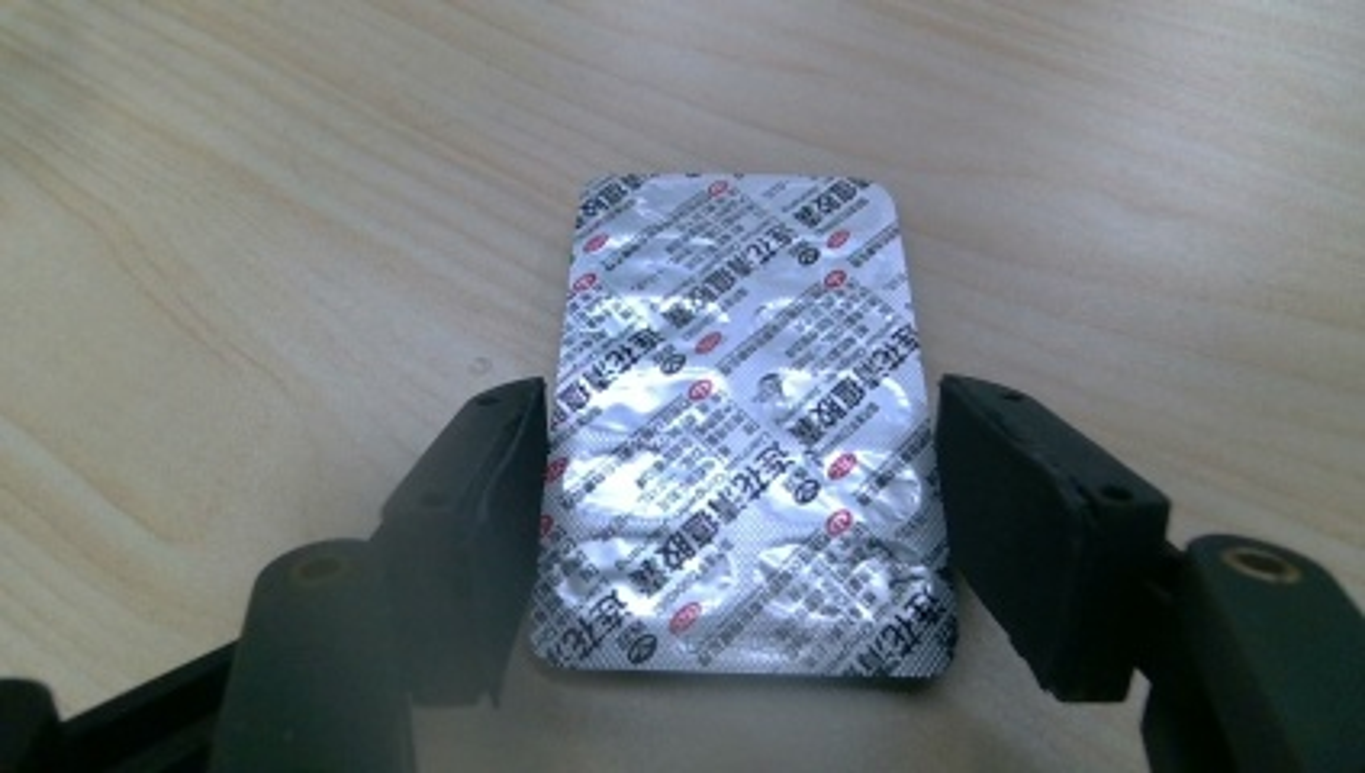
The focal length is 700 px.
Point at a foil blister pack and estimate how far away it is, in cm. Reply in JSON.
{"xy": [745, 539], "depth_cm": 8.8}
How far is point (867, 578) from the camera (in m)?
0.09
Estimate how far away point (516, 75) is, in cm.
16.4
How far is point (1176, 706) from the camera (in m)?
0.06
